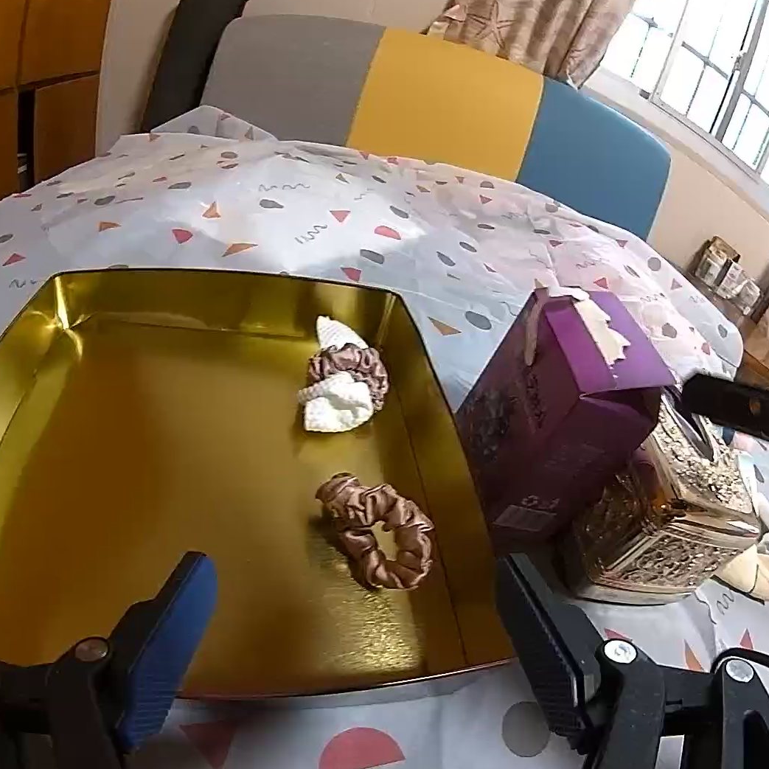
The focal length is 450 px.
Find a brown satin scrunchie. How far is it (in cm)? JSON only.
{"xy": [352, 506], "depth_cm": 21.4}
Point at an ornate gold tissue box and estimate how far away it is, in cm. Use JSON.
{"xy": [676, 517], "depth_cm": 19.4}
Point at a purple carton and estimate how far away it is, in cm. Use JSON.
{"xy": [545, 427], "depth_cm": 21.5}
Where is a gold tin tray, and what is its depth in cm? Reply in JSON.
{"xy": [127, 427], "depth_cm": 26.0}
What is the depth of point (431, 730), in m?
0.180
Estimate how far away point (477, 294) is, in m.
0.508
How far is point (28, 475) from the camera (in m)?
0.218
